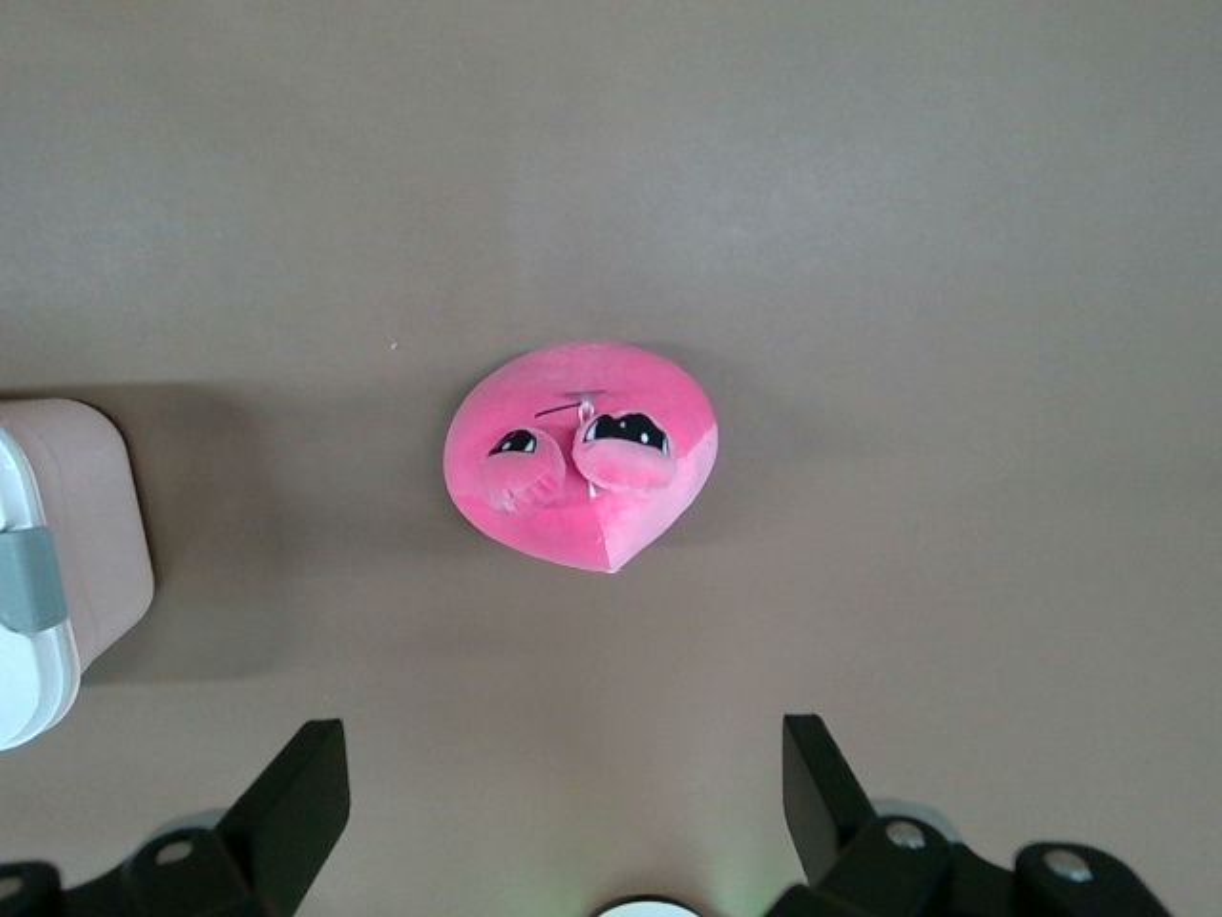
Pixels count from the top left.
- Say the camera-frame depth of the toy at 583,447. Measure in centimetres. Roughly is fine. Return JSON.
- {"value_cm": 41}
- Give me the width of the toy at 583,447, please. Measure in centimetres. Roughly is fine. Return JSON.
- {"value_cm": 17}
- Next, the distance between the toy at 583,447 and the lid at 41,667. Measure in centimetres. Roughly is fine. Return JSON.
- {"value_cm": 38}
